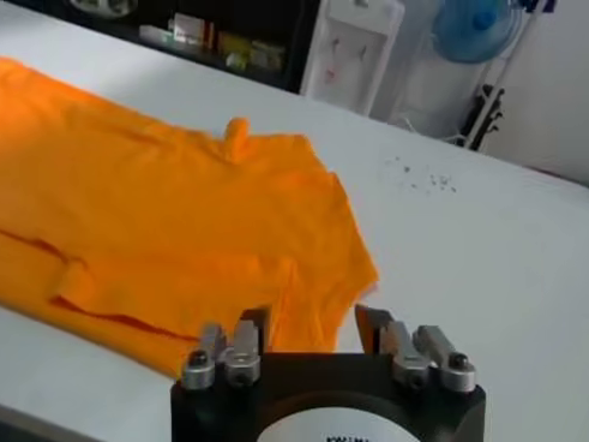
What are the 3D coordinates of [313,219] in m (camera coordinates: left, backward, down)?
(-0.020, -0.420, -0.002)

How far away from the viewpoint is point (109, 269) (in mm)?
310

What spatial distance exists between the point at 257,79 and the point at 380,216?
4.689 ft

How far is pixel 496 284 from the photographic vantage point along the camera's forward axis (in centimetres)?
40.7

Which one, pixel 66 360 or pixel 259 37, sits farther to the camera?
pixel 259 37

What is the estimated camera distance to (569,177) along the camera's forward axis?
1984 mm

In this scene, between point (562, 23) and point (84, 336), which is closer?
point (84, 336)

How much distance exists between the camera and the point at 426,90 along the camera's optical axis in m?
1.88

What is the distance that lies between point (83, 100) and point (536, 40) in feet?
6.12

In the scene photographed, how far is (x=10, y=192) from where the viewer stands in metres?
0.35

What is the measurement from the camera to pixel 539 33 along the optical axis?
165.4 centimetres

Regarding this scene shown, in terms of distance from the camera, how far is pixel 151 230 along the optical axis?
35.4 cm

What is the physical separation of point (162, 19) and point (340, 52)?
96.1cm

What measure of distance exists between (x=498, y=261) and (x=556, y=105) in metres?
1.78

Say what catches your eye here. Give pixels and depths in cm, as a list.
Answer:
- T-shirt (136, 205): 37.4 cm

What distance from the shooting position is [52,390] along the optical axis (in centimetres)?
23.5

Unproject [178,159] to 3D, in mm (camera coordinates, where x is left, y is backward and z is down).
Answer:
(134, -451, -71)

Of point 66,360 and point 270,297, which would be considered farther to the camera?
point 270,297
